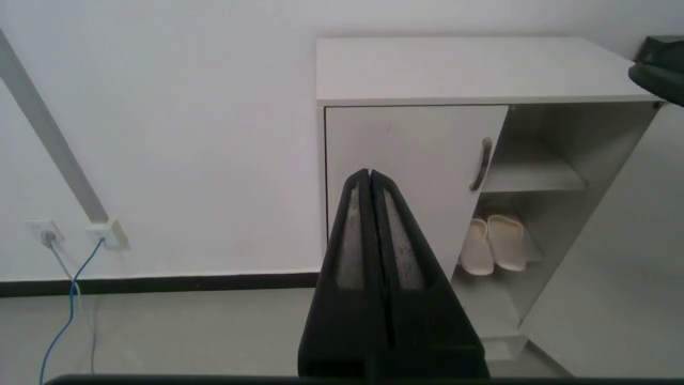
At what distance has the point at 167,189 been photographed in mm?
817

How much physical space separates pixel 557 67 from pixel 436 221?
28.0cm

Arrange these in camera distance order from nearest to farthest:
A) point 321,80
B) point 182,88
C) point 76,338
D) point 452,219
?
point 321,80, point 452,219, point 182,88, point 76,338

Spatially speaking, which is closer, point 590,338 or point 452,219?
point 452,219

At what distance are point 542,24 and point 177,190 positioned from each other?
822mm

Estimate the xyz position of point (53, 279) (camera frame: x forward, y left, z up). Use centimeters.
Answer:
(100.4, 82.1, -23.8)

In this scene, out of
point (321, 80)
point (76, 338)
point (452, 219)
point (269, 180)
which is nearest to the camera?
point (321, 80)

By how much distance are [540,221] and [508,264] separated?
12.9 centimetres

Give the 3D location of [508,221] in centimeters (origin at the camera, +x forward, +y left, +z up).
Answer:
(78.3, -37.4, -5.6)

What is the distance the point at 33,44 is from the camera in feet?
1.98

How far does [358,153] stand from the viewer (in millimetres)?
451

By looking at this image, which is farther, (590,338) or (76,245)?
(76,245)

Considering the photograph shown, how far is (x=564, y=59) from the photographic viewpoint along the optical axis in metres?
0.54

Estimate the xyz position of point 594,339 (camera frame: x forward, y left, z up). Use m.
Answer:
(0.668, -0.487, -0.274)

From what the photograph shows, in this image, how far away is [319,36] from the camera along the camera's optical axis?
0.62 m

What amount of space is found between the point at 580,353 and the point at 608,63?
558 mm

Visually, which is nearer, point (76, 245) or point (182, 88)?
point (182, 88)

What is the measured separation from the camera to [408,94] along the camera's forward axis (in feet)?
1.36

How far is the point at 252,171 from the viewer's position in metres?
0.80

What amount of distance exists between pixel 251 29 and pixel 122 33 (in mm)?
220

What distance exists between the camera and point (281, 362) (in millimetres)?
913

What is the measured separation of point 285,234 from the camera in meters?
0.94

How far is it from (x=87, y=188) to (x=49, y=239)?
0.785 ft
